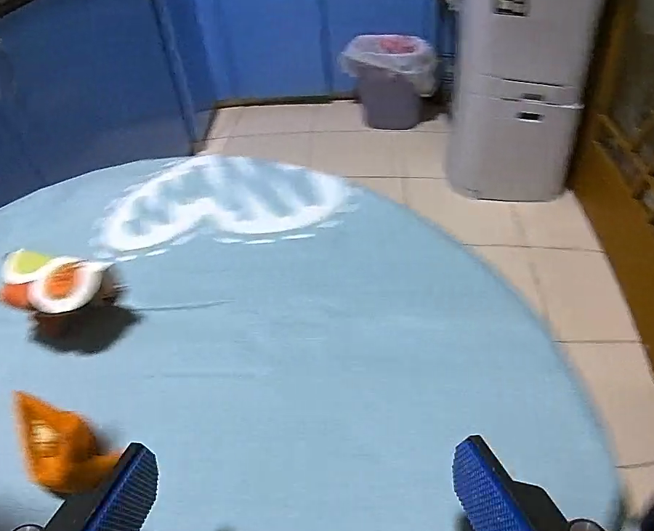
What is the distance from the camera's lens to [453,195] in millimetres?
1225

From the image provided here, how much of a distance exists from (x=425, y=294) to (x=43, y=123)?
2.629 ft

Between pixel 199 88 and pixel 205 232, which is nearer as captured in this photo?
pixel 205 232

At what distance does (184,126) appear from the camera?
1391 mm

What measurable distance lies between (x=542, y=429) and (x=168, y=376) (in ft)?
0.537

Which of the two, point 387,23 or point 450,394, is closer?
point 450,394

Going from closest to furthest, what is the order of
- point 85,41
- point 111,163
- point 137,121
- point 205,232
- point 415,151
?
point 205,232
point 85,41
point 111,163
point 137,121
point 415,151

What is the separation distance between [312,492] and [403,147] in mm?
1383

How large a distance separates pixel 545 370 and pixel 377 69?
136.4 cm

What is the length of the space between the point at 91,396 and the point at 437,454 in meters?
0.154

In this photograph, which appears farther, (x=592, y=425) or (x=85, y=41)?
(x=85, y=41)

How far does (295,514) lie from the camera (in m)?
0.141

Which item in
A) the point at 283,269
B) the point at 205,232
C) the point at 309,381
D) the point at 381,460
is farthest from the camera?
the point at 205,232

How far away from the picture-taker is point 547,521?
0.069m

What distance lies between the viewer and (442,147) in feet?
4.644

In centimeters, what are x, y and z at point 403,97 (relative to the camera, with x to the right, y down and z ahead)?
(25.8, -56.8, 141.2)

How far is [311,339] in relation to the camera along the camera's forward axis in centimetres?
19.7

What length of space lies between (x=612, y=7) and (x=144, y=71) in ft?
4.044

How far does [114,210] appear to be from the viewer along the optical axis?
0.279 meters

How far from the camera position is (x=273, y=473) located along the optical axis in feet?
0.502

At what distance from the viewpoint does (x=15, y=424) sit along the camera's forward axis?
0.168 meters

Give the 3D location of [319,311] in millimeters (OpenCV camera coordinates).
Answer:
(-4, 21, 207)

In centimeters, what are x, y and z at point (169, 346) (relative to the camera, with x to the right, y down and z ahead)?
(-7.4, 3.7, 19.8)
